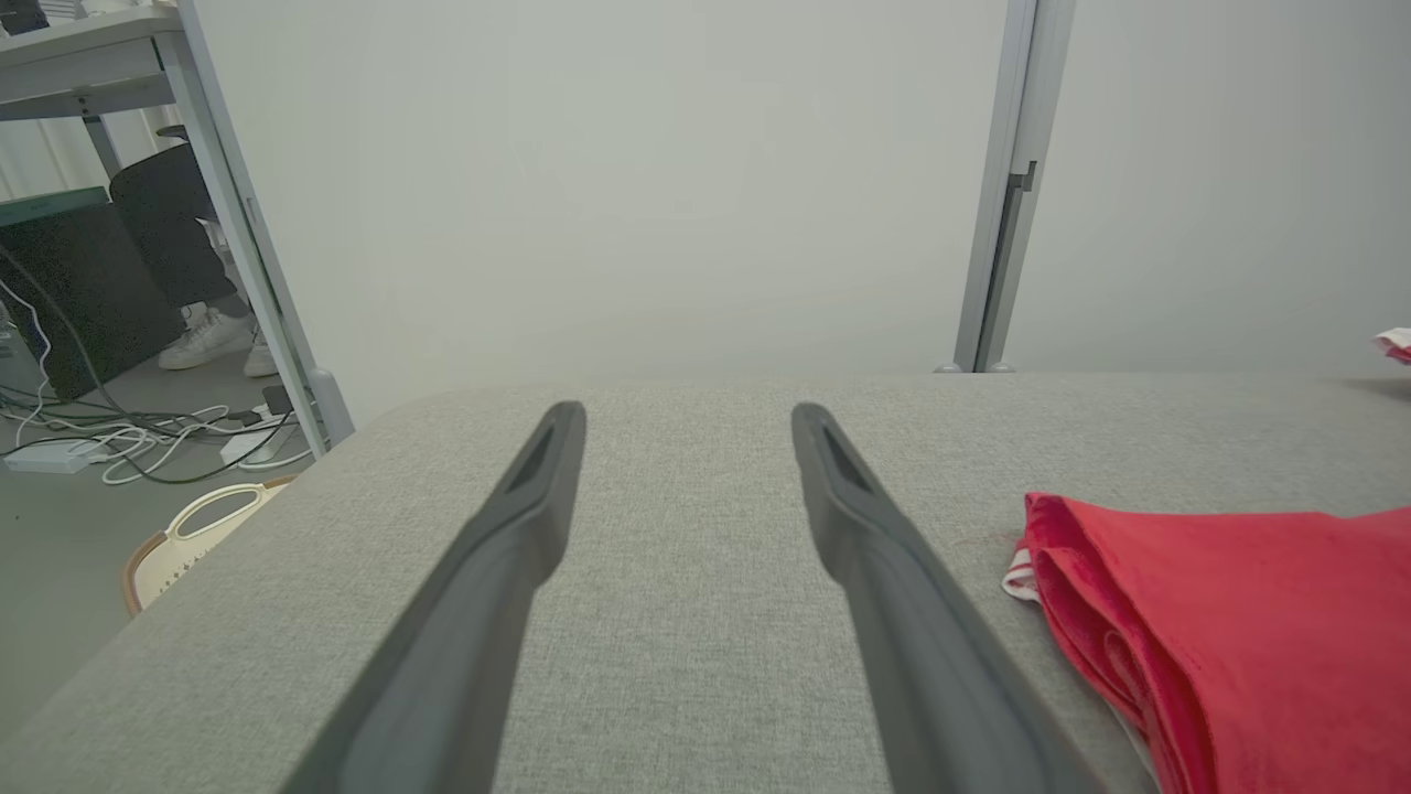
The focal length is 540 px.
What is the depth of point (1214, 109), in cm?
59.3
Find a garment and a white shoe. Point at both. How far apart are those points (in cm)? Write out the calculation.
Garment: pixel (159, 189), depth ≈ 142.9 cm
White shoe: pixel (217, 334), depth ≈ 164.8 cm
Offset in the image plane ≈ 38.9 cm
Depth offset = 164.8 - 142.9 = 21.9 cm
Straight-line distance = sqrt(offset in the image plane^2 + depth offset^2) = sqrt(38.9^2 + 21.9^2) = 44.6 cm
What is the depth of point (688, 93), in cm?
64.6
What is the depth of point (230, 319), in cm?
168.9
